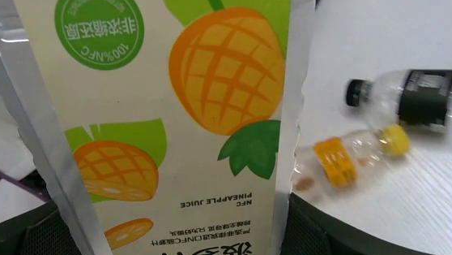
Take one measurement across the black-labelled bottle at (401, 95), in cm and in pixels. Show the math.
Real size ≈ 5.6 cm
Edge pixels: (401, 71), (401, 124)
Apparent size = 124 - 71 = 53 px
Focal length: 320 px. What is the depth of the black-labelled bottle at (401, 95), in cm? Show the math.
Distance from the camera = focal length · real size / apparent size = 320 · 5.6 / 53 = 33.8 cm
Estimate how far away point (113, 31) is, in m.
0.064
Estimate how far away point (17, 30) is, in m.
0.064
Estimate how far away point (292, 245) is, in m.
0.114
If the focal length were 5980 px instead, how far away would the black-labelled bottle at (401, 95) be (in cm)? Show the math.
Distance from the camera = focal length · real size / apparent size = 5980 · 5.6 / 53 = 631.8 cm
